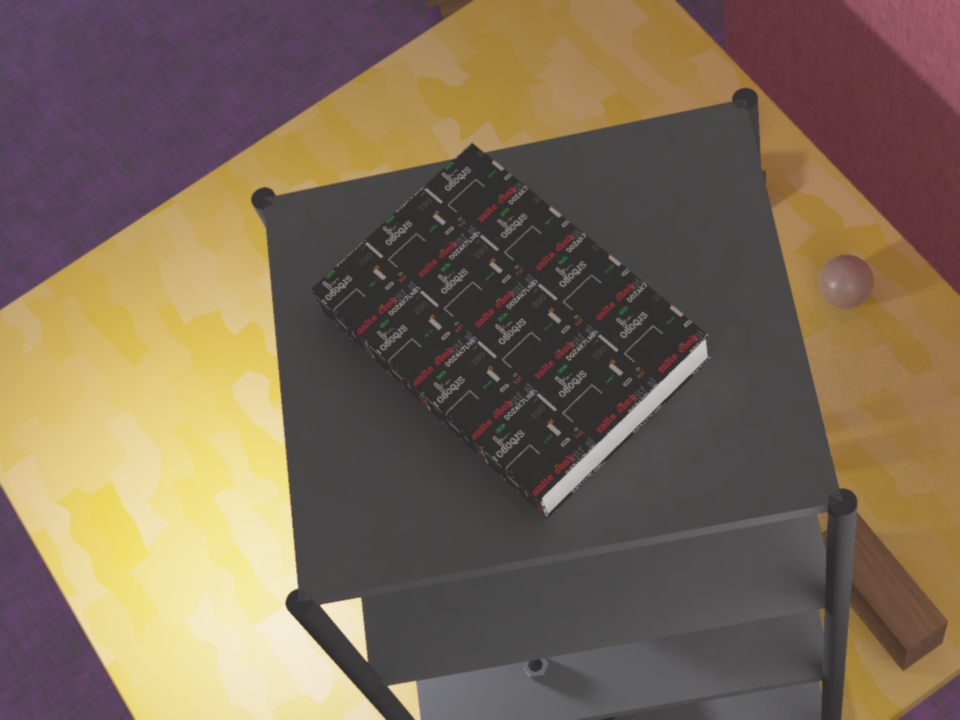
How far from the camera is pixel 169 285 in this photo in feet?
6.46

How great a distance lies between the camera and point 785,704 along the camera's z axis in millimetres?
1639

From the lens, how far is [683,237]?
1176mm

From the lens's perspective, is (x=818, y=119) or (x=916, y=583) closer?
(x=916, y=583)

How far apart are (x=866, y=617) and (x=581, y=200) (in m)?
0.64

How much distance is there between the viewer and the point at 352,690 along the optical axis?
5.677 ft

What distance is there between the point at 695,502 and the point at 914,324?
779mm

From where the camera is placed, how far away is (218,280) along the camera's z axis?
1961 millimetres

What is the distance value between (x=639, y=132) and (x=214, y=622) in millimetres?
809

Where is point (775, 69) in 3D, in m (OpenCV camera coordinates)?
(0.406, -0.399, 2.390)

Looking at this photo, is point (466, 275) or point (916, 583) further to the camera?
point (916, 583)

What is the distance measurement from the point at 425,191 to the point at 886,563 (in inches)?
26.51

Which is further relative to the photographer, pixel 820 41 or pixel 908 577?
pixel 820 41

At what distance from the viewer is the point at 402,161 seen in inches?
78.27

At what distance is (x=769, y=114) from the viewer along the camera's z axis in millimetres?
1933

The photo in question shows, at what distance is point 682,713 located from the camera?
165.2 cm

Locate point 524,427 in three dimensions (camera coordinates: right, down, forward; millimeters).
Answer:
(28, 43, 1098)
